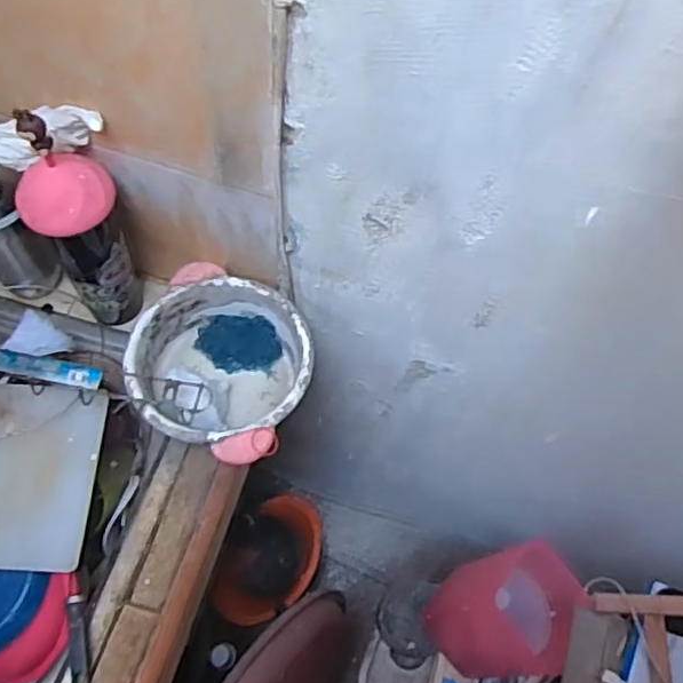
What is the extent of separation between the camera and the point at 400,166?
2.056ft

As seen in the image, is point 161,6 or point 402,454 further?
point 402,454

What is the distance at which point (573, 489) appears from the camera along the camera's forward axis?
1.113m

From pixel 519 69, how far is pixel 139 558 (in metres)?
0.619

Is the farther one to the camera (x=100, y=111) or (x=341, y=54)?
(x=100, y=111)

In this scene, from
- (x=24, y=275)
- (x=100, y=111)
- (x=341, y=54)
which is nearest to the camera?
(x=341, y=54)

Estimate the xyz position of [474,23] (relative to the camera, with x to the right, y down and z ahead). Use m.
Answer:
(0.091, -0.219, 0.485)

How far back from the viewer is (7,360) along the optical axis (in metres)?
0.789

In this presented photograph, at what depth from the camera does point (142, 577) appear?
76.6 cm

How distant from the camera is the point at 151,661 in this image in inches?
28.75

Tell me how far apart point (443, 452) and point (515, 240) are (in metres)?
0.552

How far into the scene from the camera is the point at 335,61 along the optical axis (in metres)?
0.545

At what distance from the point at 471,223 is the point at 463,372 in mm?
292

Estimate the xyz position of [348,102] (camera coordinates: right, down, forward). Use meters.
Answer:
(0.006, -0.195, 0.575)

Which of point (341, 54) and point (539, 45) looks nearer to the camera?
point (539, 45)

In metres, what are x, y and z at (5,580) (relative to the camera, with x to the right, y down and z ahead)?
(-0.354, 0.251, 0.748)

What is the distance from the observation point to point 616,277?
2.188 feet

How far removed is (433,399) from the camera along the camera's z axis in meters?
0.991

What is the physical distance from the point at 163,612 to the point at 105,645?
0.064 meters

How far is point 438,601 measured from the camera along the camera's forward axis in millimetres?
1012

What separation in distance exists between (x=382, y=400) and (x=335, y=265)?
307 mm

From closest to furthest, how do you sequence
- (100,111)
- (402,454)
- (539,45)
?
(539,45)
(100,111)
(402,454)

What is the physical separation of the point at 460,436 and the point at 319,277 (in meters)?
0.403
